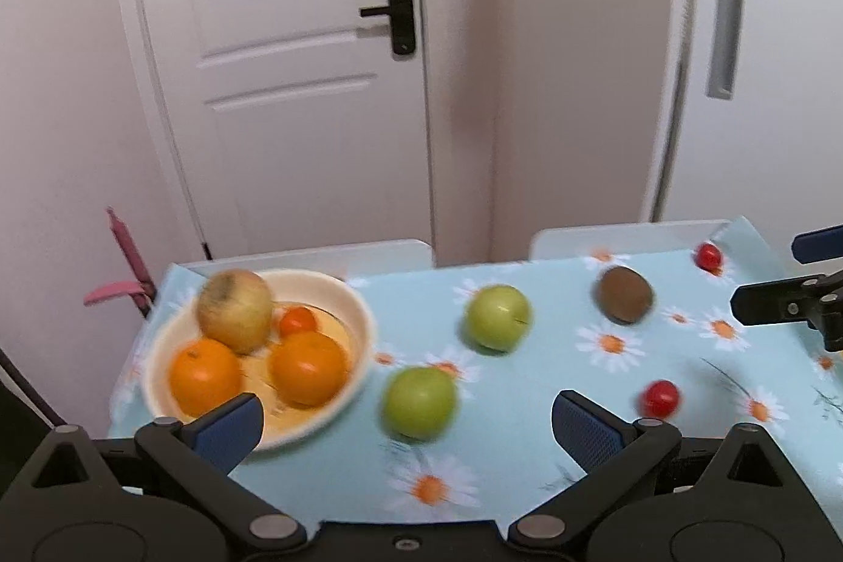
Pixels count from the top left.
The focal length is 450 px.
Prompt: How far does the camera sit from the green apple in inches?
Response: 11.4

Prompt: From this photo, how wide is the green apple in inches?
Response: 2.0

